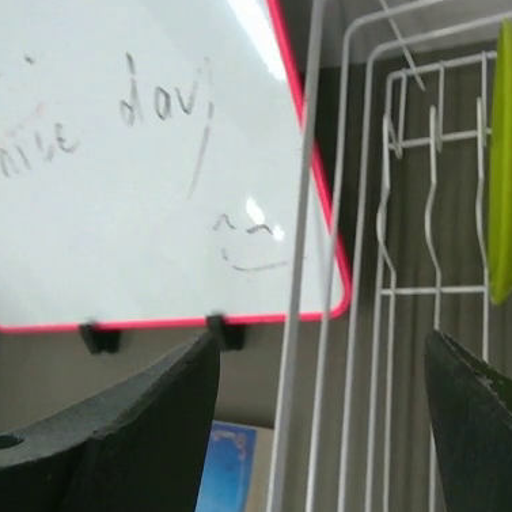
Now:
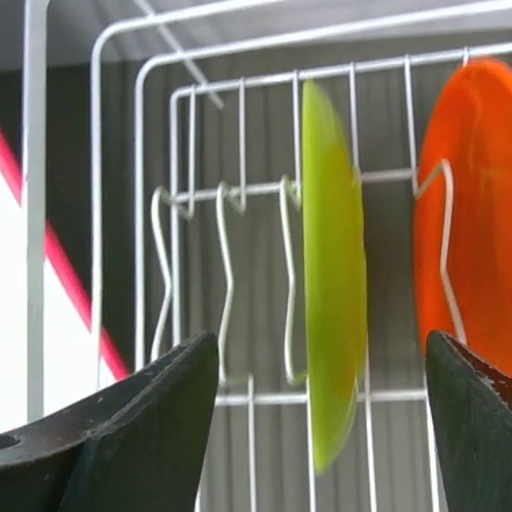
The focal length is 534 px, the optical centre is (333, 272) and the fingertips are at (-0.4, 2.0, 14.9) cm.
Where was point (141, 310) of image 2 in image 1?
[362, 217]
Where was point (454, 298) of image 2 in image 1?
out of view
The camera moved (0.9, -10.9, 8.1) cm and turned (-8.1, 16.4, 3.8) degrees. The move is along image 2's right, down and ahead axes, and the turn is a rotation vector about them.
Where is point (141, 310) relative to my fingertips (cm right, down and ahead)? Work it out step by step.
Same point in image 1: (362, 217)
Lens distortion: small
With the camera's turn undone = (362, 217) rotated by (8.1, -16.4, -3.8) degrees = (199, 139)
Parallax in y = 139 - 310 = -171 px
Pixels from centre = 139 - 272 = -133 px
Depth = (focal length · move down - pixels from centre · move ahead) / parallax = (534 · (-10.9) - (-133) · 8.1) / (-171) = (-5820.6 - (-1077.3)) / (-171) = -4743.3 / (-171) = 27.7 cm
Right of the camera = (x - centre x) · depth / focal length = (141 - 333) · 27.7 / 534 = -10.0 cm
Down from the camera = (y - centre y) · depth / focal length = (310 - 272) · 27.7 / 534 = 2.0 cm
Offset = (right, down, depth) - fingertips = (-10.0, 2.0, 27.7) - (-0.4, 2.0, 14.9) = (-9.6, 0.0, 12.8) cm
Between the fingers? no
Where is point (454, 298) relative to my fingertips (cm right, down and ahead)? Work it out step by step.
Same point in image 1: out of view, so can't triangulate
Estimated depth ≈ 22.1 cm
Right of the camera = (x - centre x) · depth / focal length = (454 - 333) · 22.1 / 534 = 5.0 cm
Down from the camera = (y - centre y) · depth / focal length = (298 - 272) · 22.1 / 534 = 1.1 cm
Offset = (right, down, depth) - fingertips = (5.0, 1.1, 22.1) - (-0.4, 2.0, 14.9) = (5.4, -0.9, 7.2) cm
Between the fingers? no
